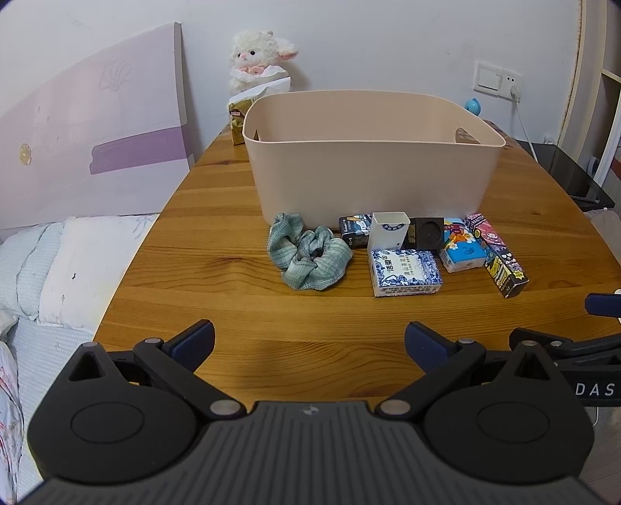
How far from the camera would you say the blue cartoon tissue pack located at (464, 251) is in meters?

Around 0.278m.

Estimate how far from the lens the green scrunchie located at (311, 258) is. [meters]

Around 0.282m.

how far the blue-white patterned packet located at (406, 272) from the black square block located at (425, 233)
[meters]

Around 0.053m.

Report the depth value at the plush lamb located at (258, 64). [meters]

Around 0.538m.

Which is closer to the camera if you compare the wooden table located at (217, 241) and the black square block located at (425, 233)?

The black square block.

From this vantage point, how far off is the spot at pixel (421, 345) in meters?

Around 0.116m.

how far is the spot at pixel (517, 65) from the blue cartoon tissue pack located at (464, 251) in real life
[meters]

Around 0.776m.

